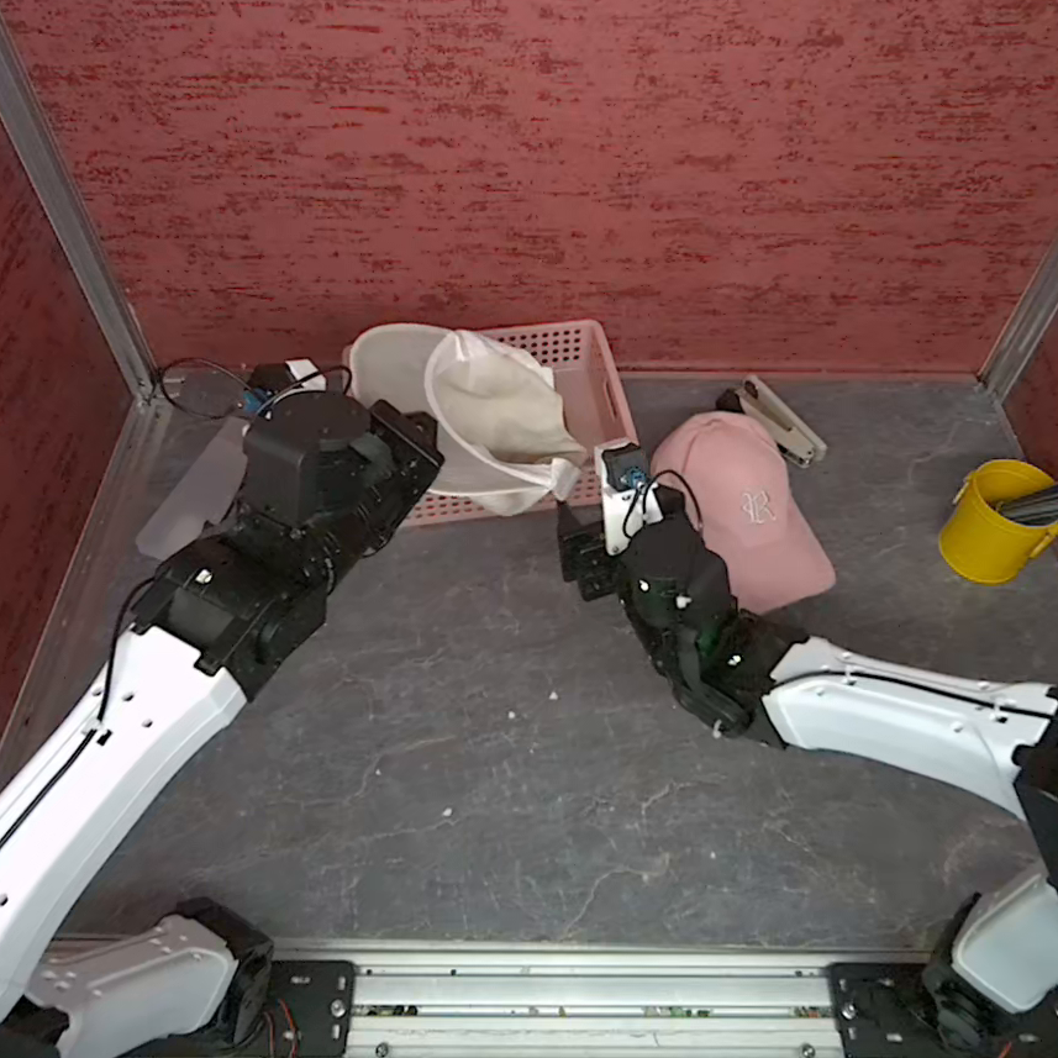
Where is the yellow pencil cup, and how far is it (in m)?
(980, 543), 0.971 m
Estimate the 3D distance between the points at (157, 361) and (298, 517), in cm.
85.8
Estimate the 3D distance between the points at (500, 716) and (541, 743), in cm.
5.1
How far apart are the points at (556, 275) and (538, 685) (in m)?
0.513
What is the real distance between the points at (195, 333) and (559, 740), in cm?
74.5
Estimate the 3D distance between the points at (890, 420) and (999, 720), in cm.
75.3
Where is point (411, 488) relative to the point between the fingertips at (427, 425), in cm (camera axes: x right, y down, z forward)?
-0.1, 4.8, -9.2
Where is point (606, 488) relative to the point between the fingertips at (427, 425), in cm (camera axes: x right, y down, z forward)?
14.5, 5.1, 0.2
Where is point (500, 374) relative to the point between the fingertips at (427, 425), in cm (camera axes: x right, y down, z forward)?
5.4, -5.4, 14.0
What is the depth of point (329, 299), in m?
1.175
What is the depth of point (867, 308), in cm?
118.5
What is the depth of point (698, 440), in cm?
103.8
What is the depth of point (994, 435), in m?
1.204
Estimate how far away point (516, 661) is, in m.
0.957
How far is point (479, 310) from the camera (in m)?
1.199
